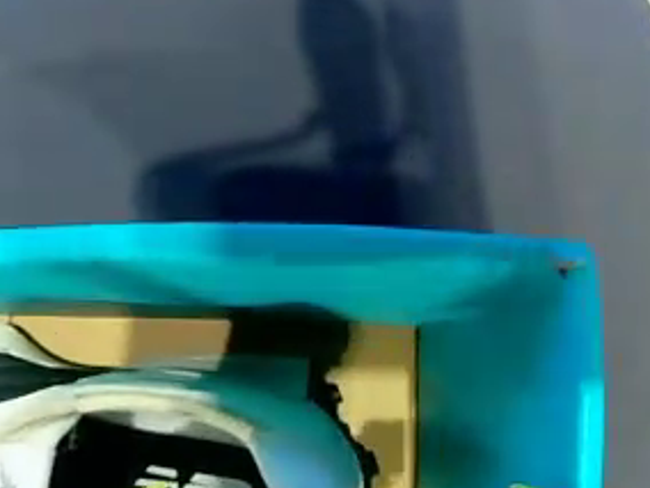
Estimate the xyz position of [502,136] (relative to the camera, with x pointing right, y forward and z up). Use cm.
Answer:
(10.5, 27.2, 6.7)

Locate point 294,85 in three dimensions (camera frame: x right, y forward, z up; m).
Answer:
(-0.018, 0.264, 0.090)

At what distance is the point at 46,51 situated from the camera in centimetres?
25.5

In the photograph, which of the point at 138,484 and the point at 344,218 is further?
the point at 344,218

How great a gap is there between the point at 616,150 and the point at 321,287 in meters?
0.259

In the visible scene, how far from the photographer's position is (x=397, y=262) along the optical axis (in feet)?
0.348

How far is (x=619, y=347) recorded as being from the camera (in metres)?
0.254

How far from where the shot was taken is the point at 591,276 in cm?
10.5

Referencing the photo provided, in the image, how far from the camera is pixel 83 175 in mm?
241

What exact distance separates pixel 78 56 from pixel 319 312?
8.61 inches

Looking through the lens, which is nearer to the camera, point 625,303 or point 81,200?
point 81,200

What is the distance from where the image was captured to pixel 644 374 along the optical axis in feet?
0.829

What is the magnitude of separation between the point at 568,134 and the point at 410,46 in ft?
0.375

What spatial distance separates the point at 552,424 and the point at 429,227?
15.5cm

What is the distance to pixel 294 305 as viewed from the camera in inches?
6.91

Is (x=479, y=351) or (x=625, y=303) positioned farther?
(x=625, y=303)

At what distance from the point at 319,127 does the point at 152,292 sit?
148 mm

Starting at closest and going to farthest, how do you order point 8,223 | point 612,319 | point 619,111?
point 8,223 < point 612,319 < point 619,111

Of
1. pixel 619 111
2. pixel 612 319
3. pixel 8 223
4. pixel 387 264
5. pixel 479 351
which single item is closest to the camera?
pixel 387 264

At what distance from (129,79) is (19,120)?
73 mm

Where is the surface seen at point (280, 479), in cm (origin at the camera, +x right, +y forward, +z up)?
(-1.1, 10.7, -5.7)

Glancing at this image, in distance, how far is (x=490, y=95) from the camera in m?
0.278

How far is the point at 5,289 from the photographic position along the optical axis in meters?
0.136
